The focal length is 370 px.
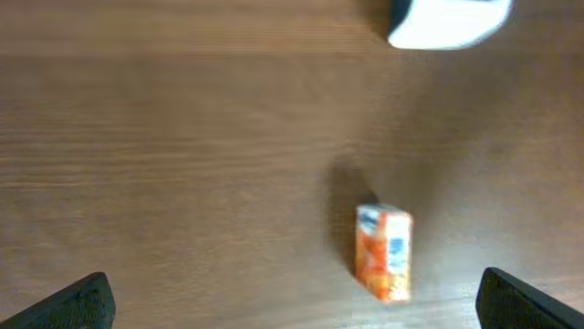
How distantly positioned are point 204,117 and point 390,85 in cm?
17.7

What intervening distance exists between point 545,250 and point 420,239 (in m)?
0.156

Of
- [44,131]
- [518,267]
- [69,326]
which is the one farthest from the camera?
[518,267]

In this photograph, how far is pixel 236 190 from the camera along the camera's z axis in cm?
32.7

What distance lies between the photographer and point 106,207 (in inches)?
12.02

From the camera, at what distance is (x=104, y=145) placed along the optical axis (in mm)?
303

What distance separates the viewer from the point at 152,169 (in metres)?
0.312

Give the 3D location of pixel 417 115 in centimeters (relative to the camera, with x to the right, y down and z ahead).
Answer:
(12.3, -4.8, 36.1)

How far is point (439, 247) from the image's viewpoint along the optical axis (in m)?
0.372

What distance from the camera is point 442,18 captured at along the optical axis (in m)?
0.303

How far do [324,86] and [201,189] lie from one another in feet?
0.469

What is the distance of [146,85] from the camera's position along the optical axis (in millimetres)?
309

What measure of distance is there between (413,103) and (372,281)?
0.173 m

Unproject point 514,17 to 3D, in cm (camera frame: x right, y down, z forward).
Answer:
(23.4, -15.4, 38.0)

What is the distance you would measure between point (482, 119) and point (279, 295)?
268 mm

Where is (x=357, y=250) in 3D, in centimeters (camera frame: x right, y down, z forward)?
(6.2, 8.2, 35.2)

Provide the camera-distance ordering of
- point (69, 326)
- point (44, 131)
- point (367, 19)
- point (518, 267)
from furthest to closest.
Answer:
point (518, 267) > point (367, 19) > point (44, 131) > point (69, 326)

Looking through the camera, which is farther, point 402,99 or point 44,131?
point 402,99

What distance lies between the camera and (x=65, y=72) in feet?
0.969

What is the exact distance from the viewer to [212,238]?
0.324 m

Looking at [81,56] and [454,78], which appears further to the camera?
[454,78]

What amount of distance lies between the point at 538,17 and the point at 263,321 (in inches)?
16.51

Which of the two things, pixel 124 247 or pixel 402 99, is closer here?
pixel 124 247
